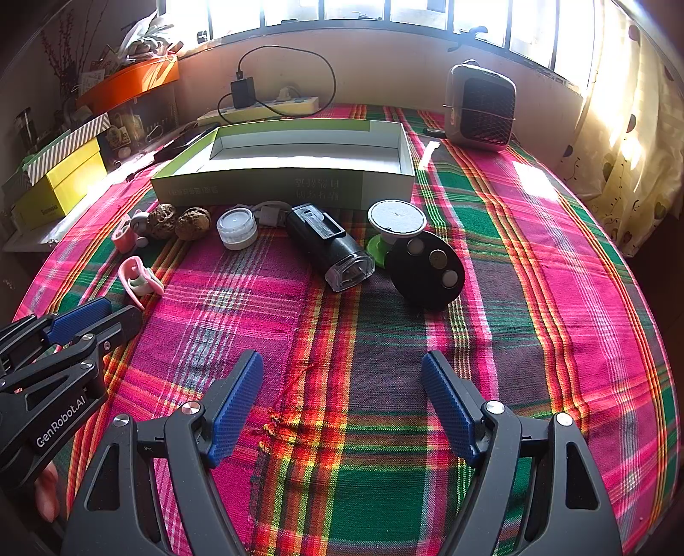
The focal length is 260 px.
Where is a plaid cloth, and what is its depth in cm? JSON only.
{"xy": [343, 462], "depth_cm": 9.2}
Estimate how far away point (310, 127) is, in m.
0.274
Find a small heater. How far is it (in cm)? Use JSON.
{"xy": [481, 97], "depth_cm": 25.4}
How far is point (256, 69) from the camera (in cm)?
43.3
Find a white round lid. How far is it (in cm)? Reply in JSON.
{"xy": [395, 219], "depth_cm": 14.2}
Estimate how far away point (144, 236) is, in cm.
18.0
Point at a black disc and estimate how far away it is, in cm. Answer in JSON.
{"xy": [426, 271], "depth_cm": 13.6}
